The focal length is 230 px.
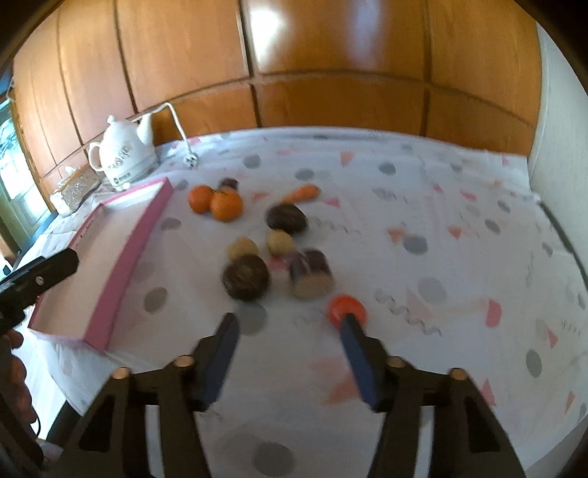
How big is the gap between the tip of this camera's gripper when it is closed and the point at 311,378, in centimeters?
5.1

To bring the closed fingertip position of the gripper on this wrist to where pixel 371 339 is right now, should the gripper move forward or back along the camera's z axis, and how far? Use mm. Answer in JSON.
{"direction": "back", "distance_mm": 38}

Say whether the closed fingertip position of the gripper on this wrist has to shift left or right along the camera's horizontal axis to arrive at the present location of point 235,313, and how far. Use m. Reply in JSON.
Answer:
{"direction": "left", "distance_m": 0.046}

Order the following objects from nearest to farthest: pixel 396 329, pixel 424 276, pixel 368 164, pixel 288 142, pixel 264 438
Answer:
1. pixel 264 438
2. pixel 396 329
3. pixel 424 276
4. pixel 368 164
5. pixel 288 142

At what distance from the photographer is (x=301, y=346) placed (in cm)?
15.8

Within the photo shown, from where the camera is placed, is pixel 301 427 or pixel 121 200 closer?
pixel 301 427

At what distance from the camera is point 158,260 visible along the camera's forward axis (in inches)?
9.20

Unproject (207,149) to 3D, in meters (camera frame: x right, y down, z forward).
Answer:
(-0.200, -0.261, 0.484)

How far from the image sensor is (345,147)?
1.321 feet

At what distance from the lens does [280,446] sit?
0.353ft

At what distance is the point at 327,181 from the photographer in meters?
0.323

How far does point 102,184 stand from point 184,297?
0.661 metres

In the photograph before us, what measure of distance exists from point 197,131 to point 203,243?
0.425 m

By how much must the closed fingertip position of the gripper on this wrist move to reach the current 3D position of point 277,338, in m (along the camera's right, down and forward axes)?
(-0.010, 0.026, 0.035)

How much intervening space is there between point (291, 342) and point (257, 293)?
0.048m

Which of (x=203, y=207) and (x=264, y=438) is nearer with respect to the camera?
(x=264, y=438)

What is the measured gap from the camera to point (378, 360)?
0.256 feet

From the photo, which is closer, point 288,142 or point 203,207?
point 203,207

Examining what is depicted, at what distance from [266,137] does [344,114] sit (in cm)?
18.5

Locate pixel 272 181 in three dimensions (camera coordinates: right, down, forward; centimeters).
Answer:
(-2.6, -11.5, 33.6)

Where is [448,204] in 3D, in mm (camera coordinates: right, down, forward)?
(234, -76, 266)

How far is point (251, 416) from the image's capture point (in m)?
0.123

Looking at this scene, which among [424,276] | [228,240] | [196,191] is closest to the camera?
[424,276]

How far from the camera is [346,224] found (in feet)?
0.830

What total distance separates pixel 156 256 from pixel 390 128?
20.15 inches

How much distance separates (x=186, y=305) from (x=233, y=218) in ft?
0.413

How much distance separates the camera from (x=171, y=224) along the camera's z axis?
0.279 m
